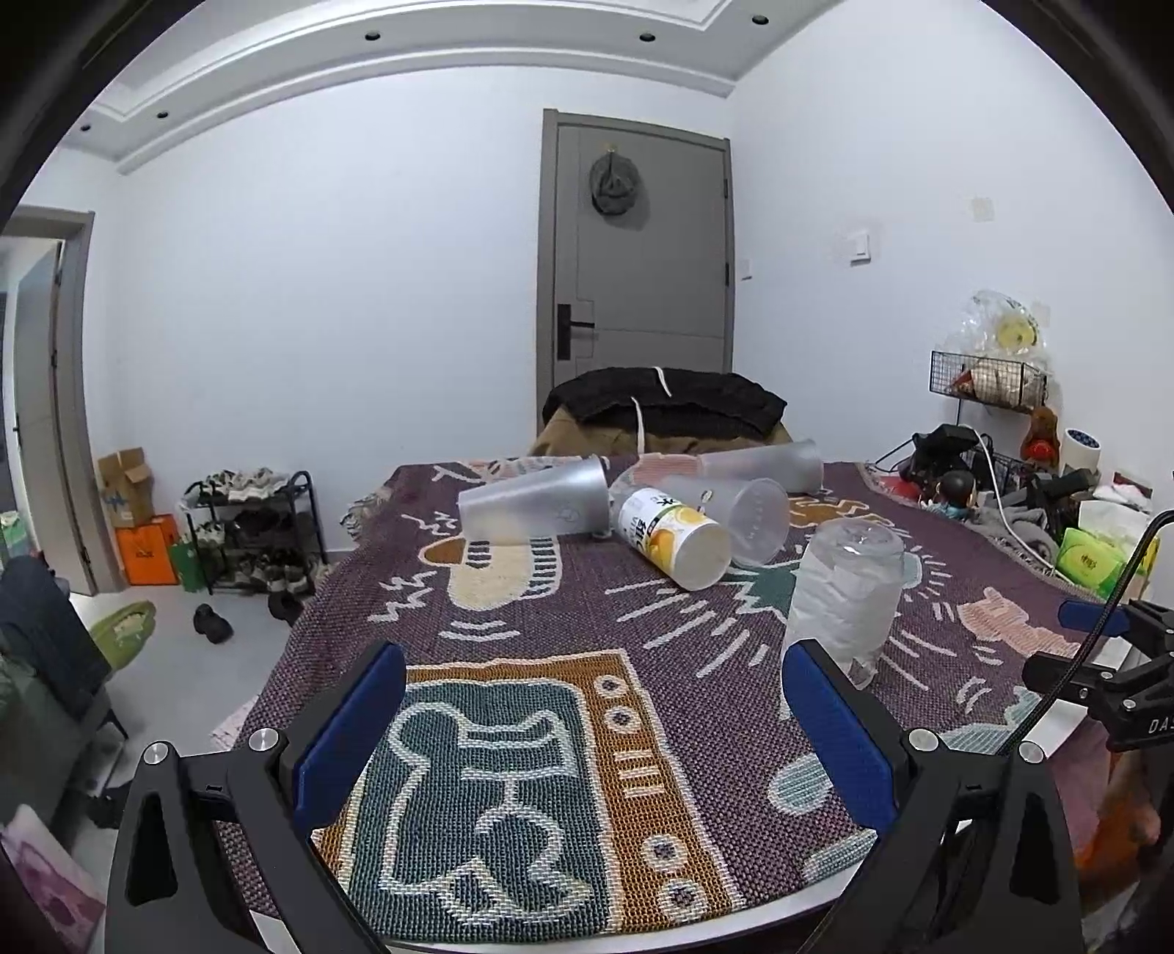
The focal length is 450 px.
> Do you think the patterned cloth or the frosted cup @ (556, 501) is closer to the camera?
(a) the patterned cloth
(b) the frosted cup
a
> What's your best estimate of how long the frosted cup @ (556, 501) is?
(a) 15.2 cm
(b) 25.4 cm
a
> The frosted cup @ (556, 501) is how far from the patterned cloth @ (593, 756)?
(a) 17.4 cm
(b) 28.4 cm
b
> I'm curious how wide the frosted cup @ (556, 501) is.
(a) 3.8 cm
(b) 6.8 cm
b
